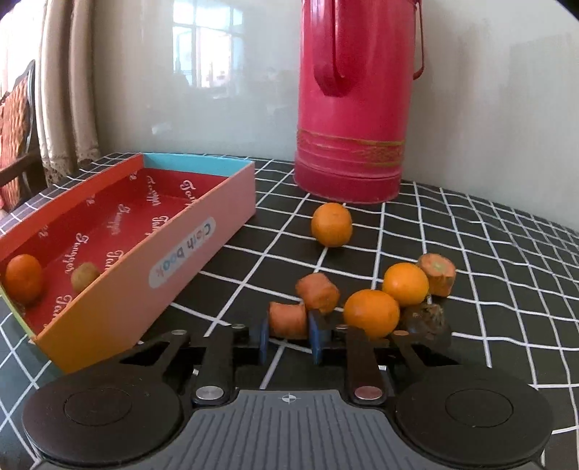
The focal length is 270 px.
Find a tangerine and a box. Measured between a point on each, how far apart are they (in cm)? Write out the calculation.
Tangerine: at (332, 219), depth ≈ 21.6 cm
Box: at (149, 219), depth ≈ 26.7 cm
Gap in the image plane ≈ 18.6 cm
Depth gap = 26.7 - 21.6 = 5.1 cm
Distance = sqrt(gap in the image plane^2 + depth gap^2) = sqrt(18.6^2 + 5.1^2) = 19.3 cm
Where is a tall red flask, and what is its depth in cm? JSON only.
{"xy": [356, 69], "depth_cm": 22.5}
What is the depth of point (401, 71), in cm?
23.1
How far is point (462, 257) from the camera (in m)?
0.225
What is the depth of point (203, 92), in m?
0.440
